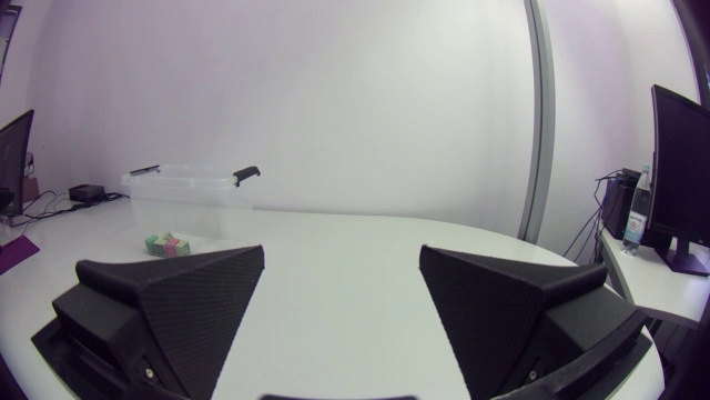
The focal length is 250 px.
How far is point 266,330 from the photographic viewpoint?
11.35 inches

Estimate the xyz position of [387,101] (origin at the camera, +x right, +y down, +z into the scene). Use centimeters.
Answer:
(13.4, -26.7, 75.0)

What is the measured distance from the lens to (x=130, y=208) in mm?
692

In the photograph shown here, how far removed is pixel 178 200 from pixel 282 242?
26.5 centimetres

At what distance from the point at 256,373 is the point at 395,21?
926mm

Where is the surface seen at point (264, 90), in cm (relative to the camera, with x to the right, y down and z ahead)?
(-25.8, -31.0, 74.1)

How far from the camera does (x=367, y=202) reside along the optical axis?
82.0cm

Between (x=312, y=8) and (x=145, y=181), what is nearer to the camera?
(x=145, y=181)

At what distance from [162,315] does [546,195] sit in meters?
0.789

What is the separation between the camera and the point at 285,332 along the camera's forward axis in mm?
290

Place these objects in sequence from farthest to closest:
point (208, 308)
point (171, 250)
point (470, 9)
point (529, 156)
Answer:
point (529, 156) > point (470, 9) > point (171, 250) > point (208, 308)

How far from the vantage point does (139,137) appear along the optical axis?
0.763 m

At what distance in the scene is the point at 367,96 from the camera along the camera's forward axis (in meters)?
0.747

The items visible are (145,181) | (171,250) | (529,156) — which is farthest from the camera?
(529,156)

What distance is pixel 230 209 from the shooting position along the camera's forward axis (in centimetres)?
41.2

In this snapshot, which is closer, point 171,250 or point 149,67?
point 171,250

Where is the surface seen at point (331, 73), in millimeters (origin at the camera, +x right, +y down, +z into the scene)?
(-43, -352, 731)

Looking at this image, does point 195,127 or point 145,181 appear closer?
point 145,181

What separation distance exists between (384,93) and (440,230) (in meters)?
0.447

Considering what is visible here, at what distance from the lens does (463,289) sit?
6.8cm

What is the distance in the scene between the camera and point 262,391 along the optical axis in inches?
7.45

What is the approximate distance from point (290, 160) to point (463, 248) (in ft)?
1.873

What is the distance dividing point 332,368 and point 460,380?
151mm
